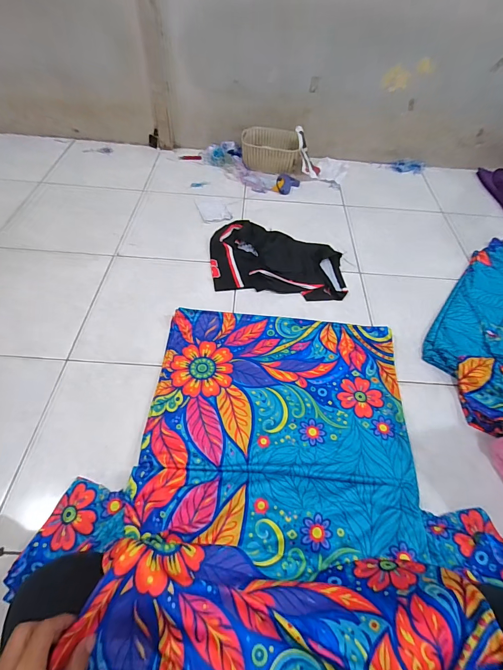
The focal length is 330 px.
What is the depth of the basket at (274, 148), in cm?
144.2
